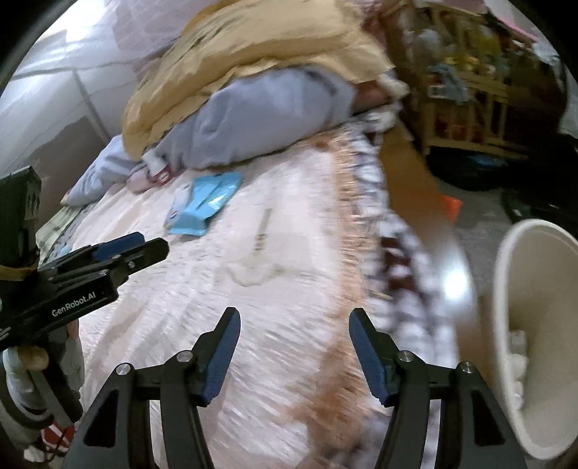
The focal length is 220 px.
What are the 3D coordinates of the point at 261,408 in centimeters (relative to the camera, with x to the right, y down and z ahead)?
(-2.0, 10.1, 12.2)

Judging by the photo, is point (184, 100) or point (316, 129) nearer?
point (316, 129)

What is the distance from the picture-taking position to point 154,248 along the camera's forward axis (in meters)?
0.155

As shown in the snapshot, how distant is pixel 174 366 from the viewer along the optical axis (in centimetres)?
6.6

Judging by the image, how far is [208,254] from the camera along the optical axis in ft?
0.849

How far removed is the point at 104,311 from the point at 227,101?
0.390m

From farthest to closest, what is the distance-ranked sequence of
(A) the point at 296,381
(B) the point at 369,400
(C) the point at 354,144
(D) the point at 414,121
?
(D) the point at 414,121
(C) the point at 354,144
(A) the point at 296,381
(B) the point at 369,400

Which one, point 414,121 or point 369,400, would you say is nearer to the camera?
point 369,400

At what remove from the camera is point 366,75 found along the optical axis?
0.228 metres

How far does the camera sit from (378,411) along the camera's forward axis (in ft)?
0.332

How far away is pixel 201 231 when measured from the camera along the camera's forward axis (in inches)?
11.38

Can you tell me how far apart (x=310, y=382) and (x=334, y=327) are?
0.135 ft

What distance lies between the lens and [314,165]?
0.890 ft

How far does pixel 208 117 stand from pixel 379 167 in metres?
0.267

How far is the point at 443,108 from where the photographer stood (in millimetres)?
554

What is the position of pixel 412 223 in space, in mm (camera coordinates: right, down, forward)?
(120, -32, 195)

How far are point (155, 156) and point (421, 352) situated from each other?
62.0 centimetres

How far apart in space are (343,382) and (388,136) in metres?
0.362

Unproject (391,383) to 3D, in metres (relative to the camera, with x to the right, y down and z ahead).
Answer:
(0.035, 0.045, 0.063)

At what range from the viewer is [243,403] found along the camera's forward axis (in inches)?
4.97

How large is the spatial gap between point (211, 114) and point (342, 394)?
1.235ft

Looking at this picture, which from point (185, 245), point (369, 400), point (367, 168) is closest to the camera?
point (369, 400)

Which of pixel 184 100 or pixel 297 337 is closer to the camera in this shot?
pixel 297 337
